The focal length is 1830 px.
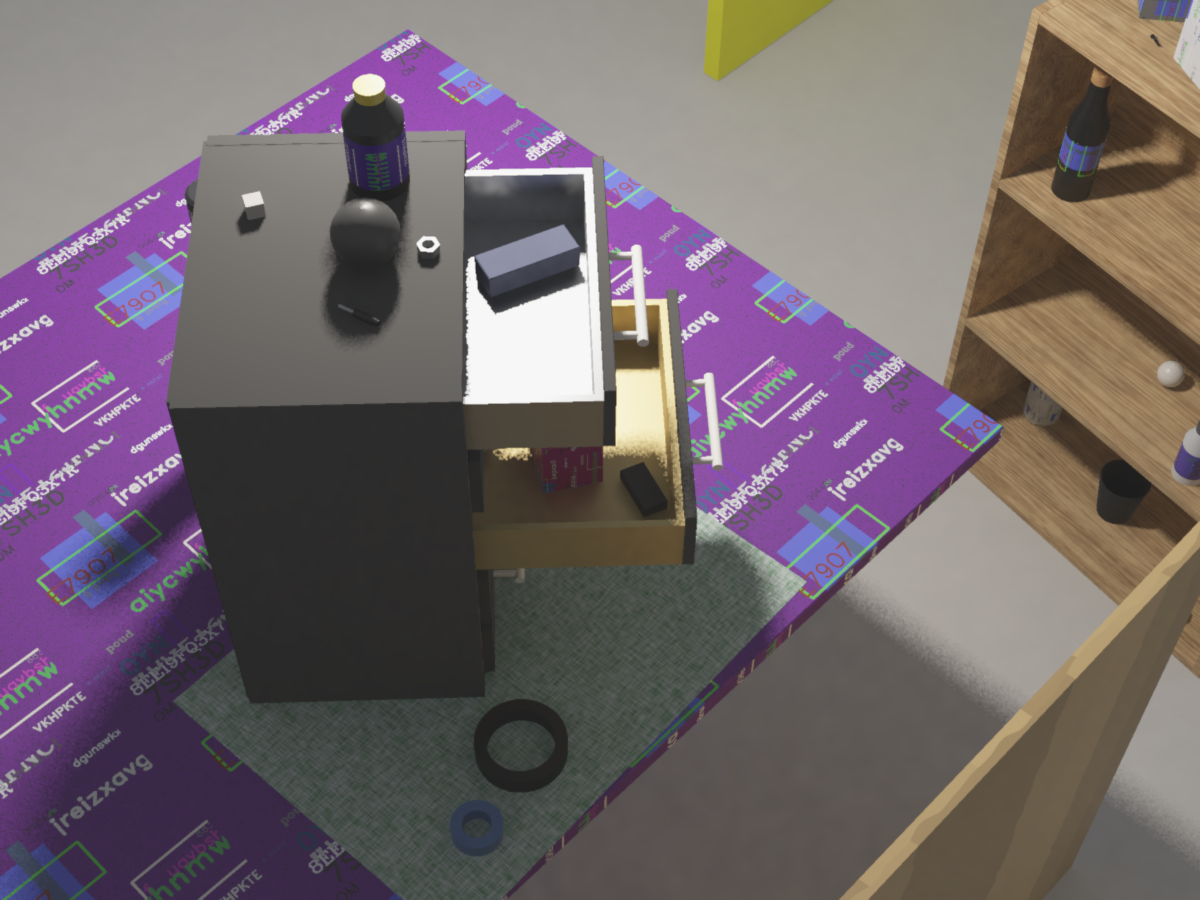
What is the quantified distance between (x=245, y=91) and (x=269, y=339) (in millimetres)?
2369

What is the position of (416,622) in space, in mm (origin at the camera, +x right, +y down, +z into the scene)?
(-193, 181, 1929)

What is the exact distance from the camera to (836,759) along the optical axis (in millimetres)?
2931

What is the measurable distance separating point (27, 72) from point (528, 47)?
3.552 feet

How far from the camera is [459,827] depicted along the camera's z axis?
6.335 feet

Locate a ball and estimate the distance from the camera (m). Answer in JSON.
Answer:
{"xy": [365, 233], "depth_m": 1.702}

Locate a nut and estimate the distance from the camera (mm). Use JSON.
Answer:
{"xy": [428, 243], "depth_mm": 1768}

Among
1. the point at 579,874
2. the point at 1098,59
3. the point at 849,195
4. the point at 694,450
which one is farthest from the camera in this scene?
the point at 849,195

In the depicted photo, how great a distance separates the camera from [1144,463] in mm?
2890

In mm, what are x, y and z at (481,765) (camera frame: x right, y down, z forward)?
(-128, 340, 1975)

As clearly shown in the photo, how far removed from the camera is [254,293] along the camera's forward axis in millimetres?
1731

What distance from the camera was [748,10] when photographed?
12.729 feet

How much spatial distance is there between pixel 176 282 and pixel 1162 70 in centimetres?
137.0

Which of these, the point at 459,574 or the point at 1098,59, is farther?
the point at 1098,59

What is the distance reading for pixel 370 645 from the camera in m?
1.960

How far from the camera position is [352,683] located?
6.624 ft

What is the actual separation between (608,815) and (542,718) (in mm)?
899

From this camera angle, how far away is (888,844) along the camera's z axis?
2839 mm
